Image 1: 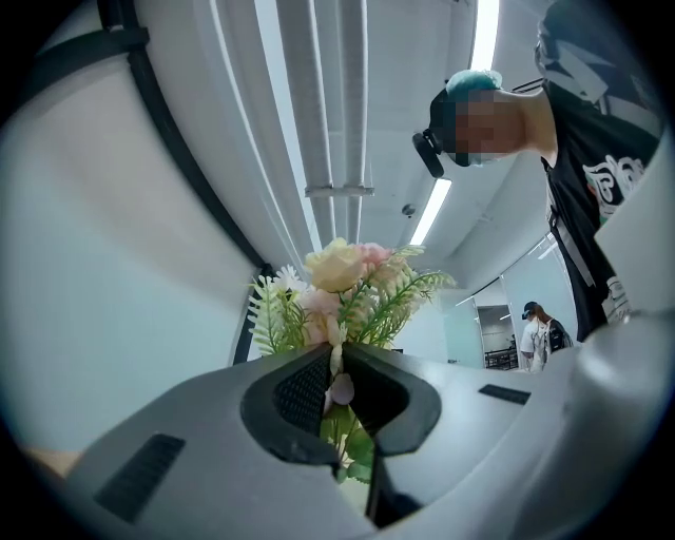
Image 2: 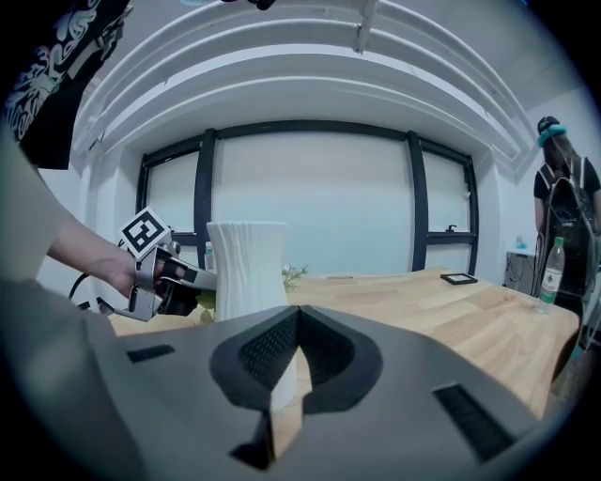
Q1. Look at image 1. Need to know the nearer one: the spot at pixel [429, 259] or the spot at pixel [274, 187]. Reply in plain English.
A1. The nearer one is the spot at pixel [274, 187].

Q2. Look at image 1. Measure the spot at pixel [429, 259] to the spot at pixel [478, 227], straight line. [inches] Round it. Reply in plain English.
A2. ~53 in

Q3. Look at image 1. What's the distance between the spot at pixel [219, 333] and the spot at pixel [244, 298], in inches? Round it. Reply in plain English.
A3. That's roughly 14 in.

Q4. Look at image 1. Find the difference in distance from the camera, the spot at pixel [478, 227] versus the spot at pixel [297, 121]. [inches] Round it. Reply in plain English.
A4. The spot at pixel [478, 227] is farther by 81 in.

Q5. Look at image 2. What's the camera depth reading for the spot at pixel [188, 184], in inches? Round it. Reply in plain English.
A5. Maybe 37 in.

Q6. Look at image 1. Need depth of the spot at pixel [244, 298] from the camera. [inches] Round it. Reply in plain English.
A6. 46 in.

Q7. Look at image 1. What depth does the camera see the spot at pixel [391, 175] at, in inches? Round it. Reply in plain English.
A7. 83 in or so.

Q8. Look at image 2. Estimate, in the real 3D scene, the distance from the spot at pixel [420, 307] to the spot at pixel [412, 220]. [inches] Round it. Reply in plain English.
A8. The distance is about 37 in.

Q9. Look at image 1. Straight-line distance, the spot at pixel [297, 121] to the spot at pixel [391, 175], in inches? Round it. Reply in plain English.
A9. About 76 in apart.

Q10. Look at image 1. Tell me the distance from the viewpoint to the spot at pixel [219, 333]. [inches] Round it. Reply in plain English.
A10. Its depth is about 34 in.

